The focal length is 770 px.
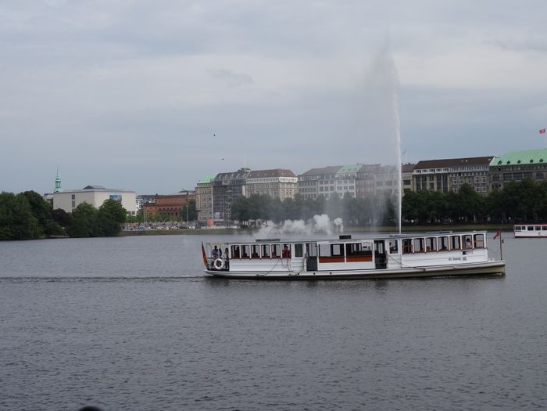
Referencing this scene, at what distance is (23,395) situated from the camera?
30.4m

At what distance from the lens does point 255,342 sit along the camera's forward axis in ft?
128

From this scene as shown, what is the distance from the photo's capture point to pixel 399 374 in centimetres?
3228

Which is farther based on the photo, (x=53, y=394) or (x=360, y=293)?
(x=360, y=293)

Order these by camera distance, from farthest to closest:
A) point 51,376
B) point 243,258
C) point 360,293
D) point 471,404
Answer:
point 243,258 → point 360,293 → point 51,376 → point 471,404

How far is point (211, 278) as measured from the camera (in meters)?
67.6

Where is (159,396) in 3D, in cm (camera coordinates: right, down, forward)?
(-441, 739, 2992)

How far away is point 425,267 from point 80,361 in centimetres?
3269

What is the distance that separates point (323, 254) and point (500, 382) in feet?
111

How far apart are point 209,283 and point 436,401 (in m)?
38.3

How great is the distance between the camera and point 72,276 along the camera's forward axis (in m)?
77.6

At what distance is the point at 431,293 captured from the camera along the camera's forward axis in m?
53.9

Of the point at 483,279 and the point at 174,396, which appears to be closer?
the point at 174,396

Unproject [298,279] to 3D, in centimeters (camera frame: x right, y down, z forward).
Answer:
(200, 604, 6284)

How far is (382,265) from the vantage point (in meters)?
61.8

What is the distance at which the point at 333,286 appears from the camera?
58938 mm

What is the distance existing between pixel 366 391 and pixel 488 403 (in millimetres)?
4707

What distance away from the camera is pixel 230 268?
65.5 m

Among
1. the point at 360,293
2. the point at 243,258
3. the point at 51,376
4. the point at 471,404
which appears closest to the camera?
the point at 471,404

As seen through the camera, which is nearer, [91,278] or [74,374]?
[74,374]

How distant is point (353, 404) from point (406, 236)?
112 feet

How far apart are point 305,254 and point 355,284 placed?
5483 millimetres

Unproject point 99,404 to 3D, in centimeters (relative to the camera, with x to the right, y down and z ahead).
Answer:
(-659, 753, 2927)
